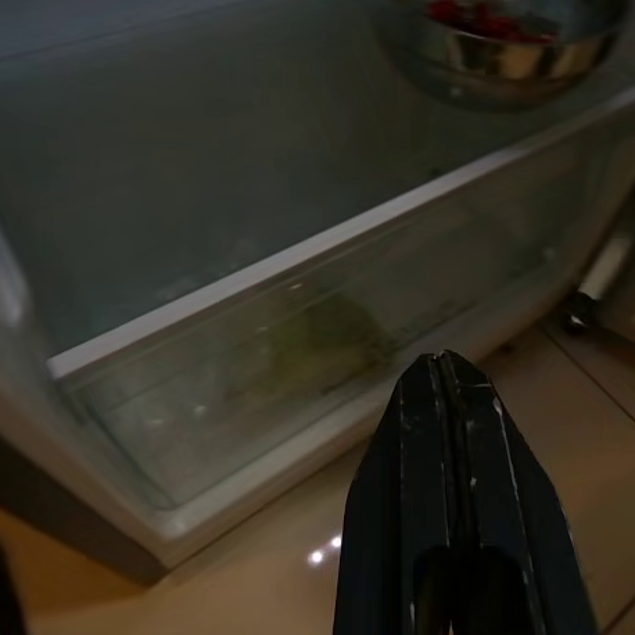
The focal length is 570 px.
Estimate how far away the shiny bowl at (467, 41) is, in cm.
34.5
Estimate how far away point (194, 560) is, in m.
0.53
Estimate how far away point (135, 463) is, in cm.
36.3
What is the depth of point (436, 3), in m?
0.41
